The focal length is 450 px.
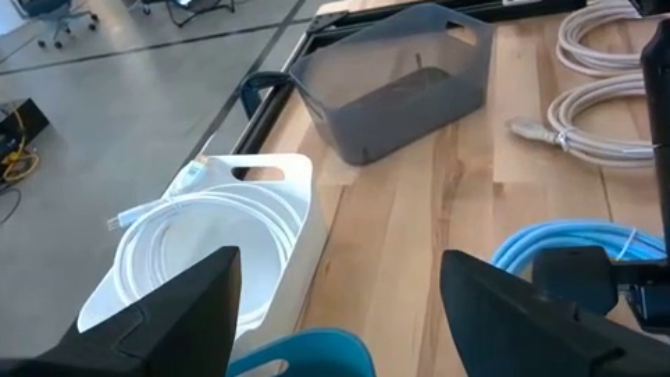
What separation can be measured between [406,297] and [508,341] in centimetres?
29.0

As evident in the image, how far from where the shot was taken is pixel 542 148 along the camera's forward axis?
0.446m

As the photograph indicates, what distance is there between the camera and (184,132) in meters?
2.471

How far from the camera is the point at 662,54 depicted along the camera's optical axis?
9.33 inches

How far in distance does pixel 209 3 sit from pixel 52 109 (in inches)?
64.36

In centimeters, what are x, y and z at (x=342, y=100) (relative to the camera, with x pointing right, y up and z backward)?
(0.9, 11.5, -59.6)

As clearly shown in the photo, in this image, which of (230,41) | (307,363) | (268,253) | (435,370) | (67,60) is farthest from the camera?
(67,60)

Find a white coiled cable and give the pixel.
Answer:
[193,248]

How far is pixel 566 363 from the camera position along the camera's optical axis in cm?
6.6

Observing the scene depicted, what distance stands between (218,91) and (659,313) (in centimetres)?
273.9

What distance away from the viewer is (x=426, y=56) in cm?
60.5

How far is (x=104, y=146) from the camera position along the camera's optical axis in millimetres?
2590

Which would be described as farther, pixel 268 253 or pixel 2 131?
pixel 2 131

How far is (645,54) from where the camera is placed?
249mm

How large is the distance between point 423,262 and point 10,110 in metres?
3.369

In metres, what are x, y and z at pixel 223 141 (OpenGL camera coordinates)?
(-0.584, 0.246, -2.309)

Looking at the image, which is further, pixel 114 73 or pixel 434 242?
pixel 114 73

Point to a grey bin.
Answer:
[394,88]

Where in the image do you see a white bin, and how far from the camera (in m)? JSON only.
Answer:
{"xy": [268, 213], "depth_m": 0.398}

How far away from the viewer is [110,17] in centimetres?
453.8
